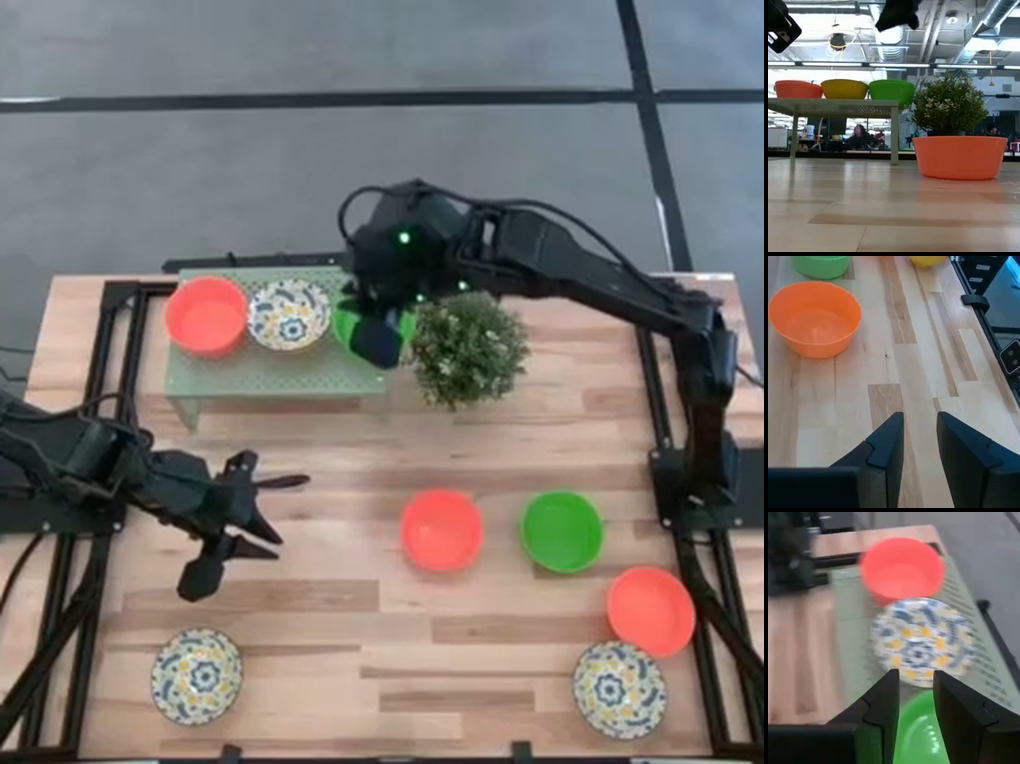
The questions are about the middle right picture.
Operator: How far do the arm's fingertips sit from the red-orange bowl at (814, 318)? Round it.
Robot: 30cm
